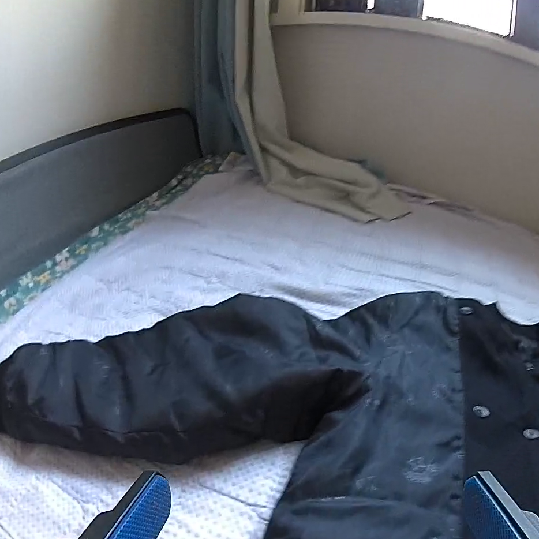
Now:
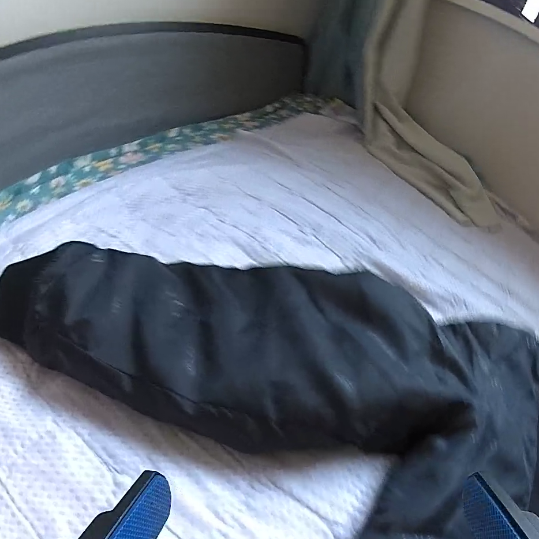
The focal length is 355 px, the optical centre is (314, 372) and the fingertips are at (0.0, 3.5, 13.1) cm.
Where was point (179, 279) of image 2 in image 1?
[104, 350]
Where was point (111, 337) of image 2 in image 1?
[60, 404]
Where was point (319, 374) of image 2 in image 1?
[208, 386]
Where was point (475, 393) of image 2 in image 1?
[365, 362]
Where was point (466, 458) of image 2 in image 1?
[364, 420]
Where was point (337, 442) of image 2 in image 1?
[247, 439]
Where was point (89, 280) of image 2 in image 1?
[40, 369]
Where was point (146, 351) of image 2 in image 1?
[85, 406]
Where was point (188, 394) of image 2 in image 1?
[118, 428]
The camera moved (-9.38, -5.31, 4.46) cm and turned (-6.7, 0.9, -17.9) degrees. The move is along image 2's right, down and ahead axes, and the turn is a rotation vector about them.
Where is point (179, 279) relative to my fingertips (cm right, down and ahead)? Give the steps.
Match in image 1: (104, 350)
Lens distortion: too large to triangulate
Depth ≈ 28.1 cm
Right of the camera ≈ -11.5 cm
Down from the camera ≈ -8.0 cm
From the fingertips = (right, down, depth) - fingertips = (-11.5, -8.0, 28.1) - (0.0, 3.5, 13.1) = (-11.5, -11.5, 15.0) cm
Would the fingertips close on that exact spot? no
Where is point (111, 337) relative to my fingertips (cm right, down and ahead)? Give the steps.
Match in image 1: (60, 404)
Lens distortion: too large to triangulate
Depth ≈ 23.0 cm
Right of the camera ≈ -14.9 cm
Down from the camera ≈ -2.6 cm
From the fingertips = (right, down, depth) - fingertips = (-14.9, -2.6, 23.0) - (0.0, 3.5, 13.1) = (-14.9, -6.1, 9.9) cm
Would the fingertips close on that exact spot? no
